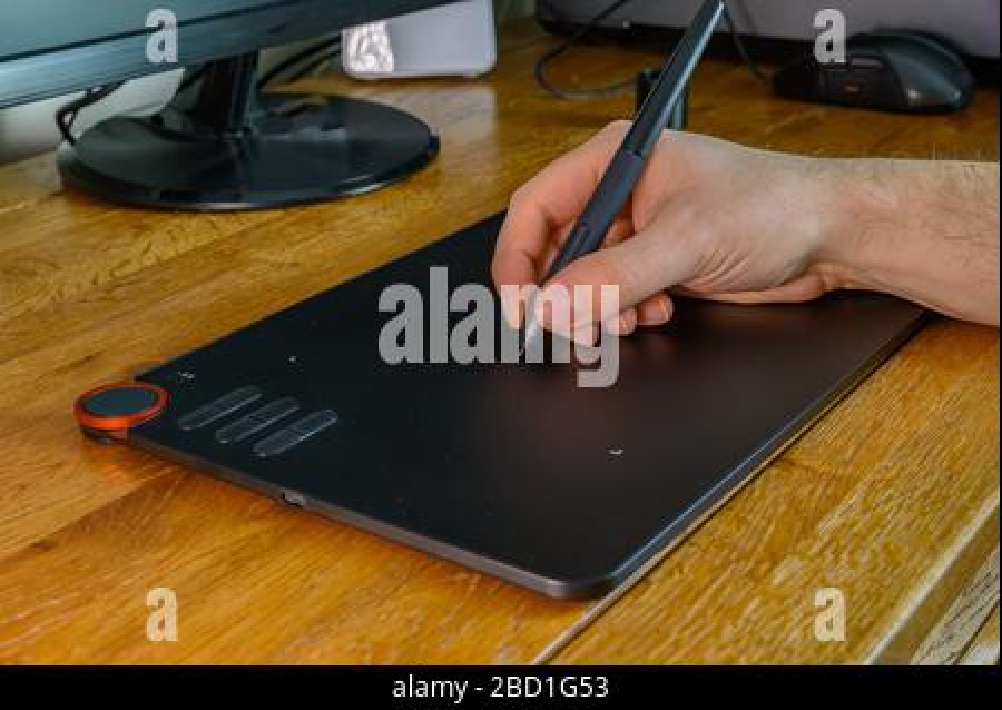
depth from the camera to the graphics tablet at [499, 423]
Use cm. Looks like 74.5 cm.
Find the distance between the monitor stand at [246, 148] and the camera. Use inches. That's 42.4 in.
